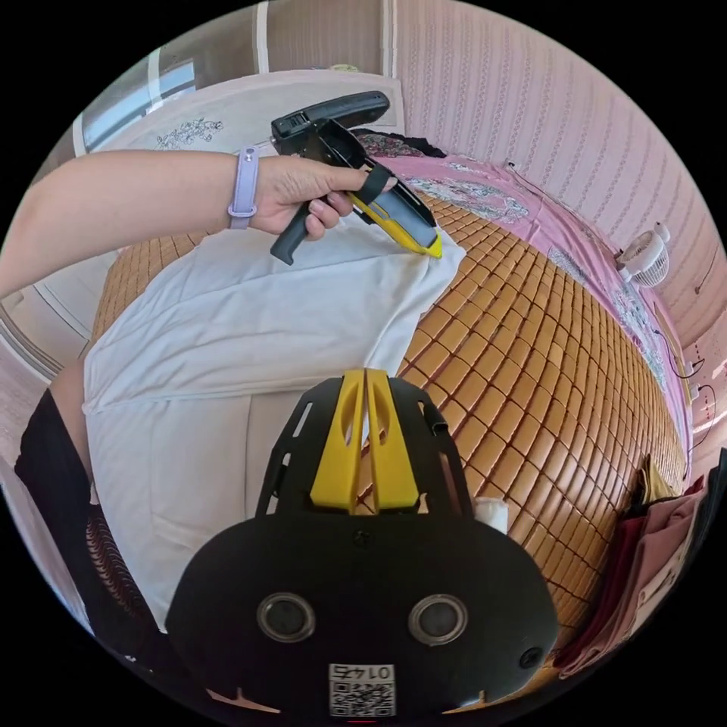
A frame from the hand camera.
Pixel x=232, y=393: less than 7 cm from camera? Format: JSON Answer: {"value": false}
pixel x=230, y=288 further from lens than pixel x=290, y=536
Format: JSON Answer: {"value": true}
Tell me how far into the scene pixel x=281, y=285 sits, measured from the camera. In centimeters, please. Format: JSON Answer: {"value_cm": 22}
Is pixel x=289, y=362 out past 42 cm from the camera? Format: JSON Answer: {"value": false}
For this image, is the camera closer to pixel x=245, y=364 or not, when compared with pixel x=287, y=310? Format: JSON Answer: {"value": true}
